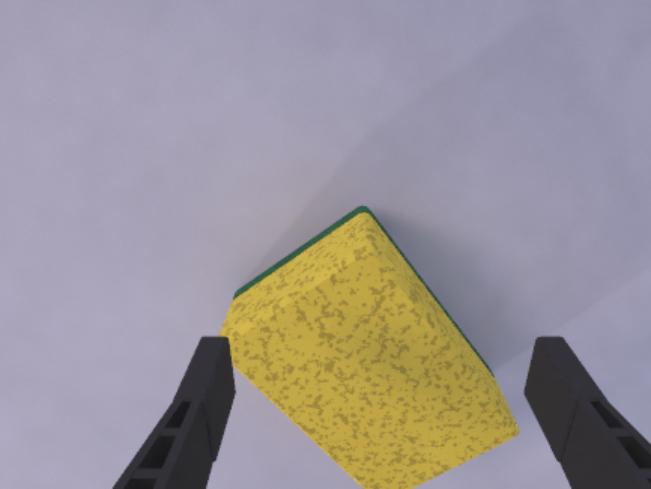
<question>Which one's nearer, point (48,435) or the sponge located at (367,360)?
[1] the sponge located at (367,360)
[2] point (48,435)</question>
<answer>[1] the sponge located at (367,360)</answer>
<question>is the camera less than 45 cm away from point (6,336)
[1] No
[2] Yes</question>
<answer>[2] Yes</answer>
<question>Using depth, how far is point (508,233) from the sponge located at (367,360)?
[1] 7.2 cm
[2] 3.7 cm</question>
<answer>[1] 7.2 cm</answer>
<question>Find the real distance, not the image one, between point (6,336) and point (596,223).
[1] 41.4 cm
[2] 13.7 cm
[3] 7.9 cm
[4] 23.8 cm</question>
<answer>[4] 23.8 cm</answer>
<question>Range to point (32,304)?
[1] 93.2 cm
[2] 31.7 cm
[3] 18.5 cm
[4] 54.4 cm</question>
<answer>[3] 18.5 cm</answer>
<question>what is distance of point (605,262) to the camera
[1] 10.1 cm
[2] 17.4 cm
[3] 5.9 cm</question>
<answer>[2] 17.4 cm</answer>
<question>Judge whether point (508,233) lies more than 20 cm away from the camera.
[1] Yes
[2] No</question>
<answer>[2] No</answer>
